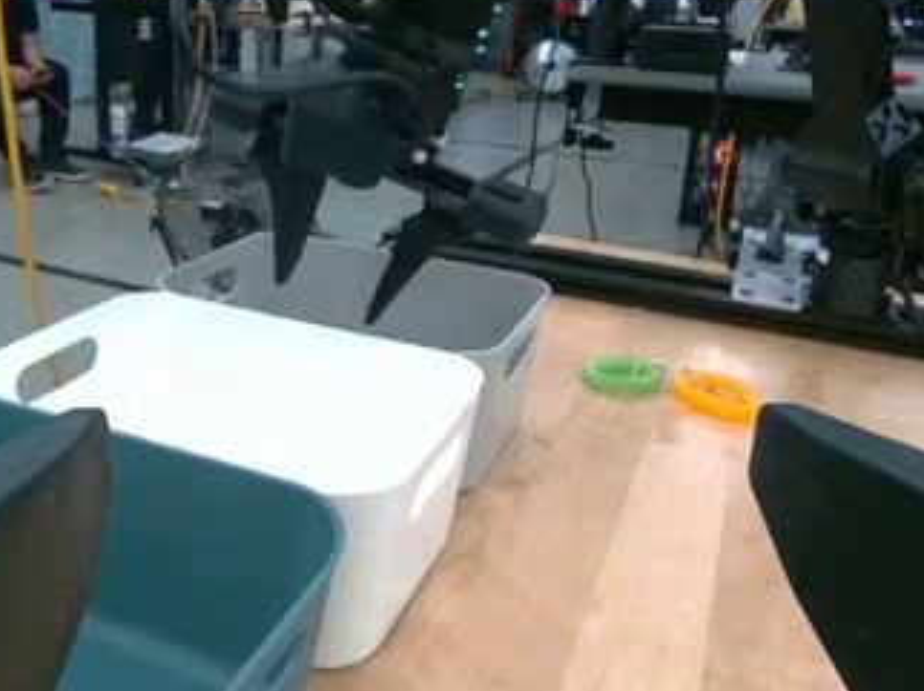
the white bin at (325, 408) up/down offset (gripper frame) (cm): 15.8 down
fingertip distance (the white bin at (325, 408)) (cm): 34.4
